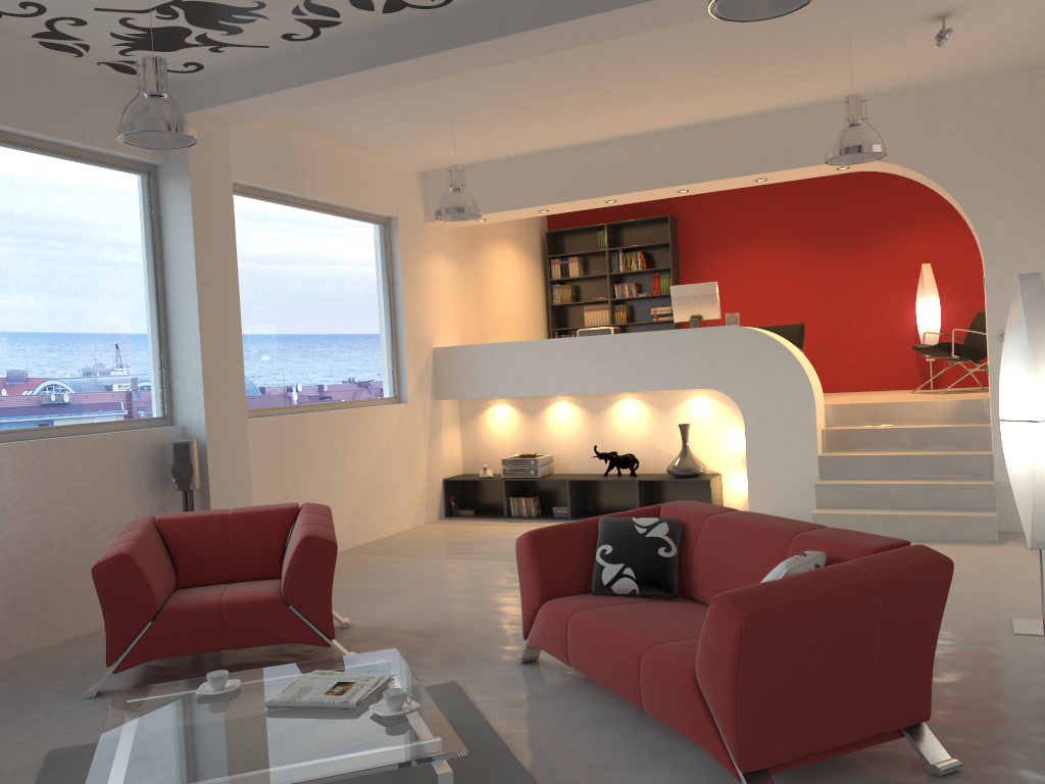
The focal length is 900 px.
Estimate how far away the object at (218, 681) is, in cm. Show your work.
Edges: (198, 687), (240, 684)
Real span ~ 16.0 cm
Span in pixels = sqrt((240 - 198)**2 + (687 - 684)**2) = 42 px
Distance = focal length * real span / span in pixels = 900 * 16.0 / 42 = 342.9 cm
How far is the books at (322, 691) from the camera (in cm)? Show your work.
Edges: (266, 704), (393, 674)
Real span ~ 48.0 cm
Span in pixels = sqrt((393 - 266)**2 + (704 - 674)**2) = 130 px
Distance = focal length * real span / span in pixels = 900 * 48.0 / 130 = 332.3 cm
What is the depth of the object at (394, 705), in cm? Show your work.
Edges: (373, 712), (420, 705)
Real span ~ 16.4 cm
Span in pixels = sqrt((420 - 373)**2 + (712 - 705)**2) = 48 px
Distance = focal length * real span / span in pixels = 900 * 16.4 / 48 = 307.5 cm
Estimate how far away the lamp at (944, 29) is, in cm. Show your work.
Edges: (945, 16), (936, 45)
Real span ~ 18.9 cm
Span in pixels = sqrt((945 - 936)**2 + (45 - 16)**2) = 30 px
Distance = focal length * real span / span in pixels = 900 * 18.9 / 30 = 567.0 cm
